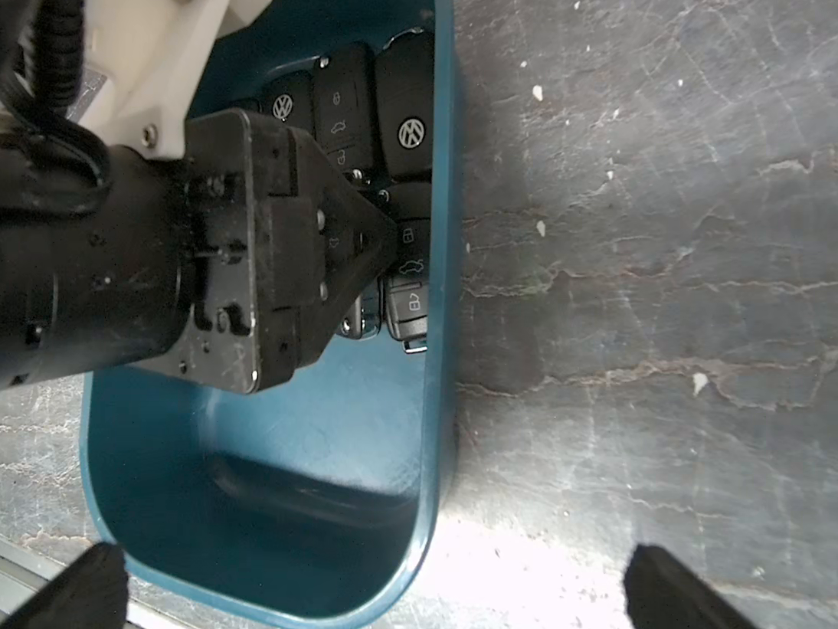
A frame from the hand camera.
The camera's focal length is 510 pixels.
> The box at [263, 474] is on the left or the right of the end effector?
Left.
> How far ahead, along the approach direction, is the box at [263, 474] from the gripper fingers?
~12.6 centimeters.
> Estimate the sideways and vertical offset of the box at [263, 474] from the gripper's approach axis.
6.2 centimeters to the left, 11.2 centimeters down.
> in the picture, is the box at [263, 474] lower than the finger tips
No.
